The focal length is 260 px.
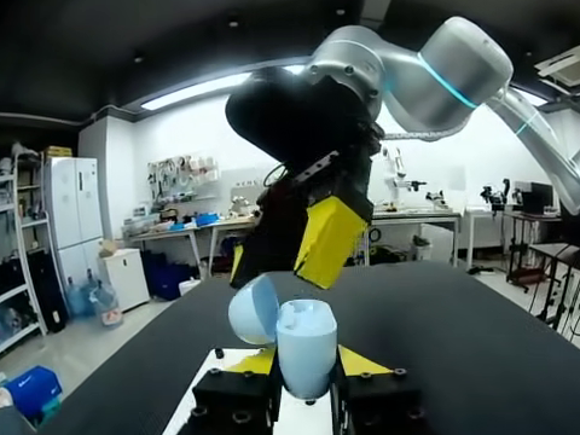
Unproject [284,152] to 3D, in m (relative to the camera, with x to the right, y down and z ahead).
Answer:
(-0.005, -0.051, 0.199)

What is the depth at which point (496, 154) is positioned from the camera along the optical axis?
2659 millimetres

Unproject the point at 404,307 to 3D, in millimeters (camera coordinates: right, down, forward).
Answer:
(197, 153, 390)

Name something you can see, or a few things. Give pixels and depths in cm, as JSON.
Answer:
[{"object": "earbud case", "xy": [305, 344], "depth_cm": 8.5}]

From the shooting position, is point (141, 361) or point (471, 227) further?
point (471, 227)

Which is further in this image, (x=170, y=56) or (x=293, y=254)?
(x=170, y=56)

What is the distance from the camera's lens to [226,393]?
0.213 feet

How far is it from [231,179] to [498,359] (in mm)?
3272

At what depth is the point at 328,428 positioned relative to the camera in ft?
0.532

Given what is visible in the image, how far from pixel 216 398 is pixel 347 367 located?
4.9cm

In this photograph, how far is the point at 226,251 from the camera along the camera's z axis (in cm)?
280.2

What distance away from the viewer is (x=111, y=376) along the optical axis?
24.0cm

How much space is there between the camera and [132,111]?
10.563 ft

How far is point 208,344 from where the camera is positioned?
1.095 feet

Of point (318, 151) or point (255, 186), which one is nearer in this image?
point (318, 151)

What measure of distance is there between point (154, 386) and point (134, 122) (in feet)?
14.241

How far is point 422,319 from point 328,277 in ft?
1.056

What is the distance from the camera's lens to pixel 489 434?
0.339ft
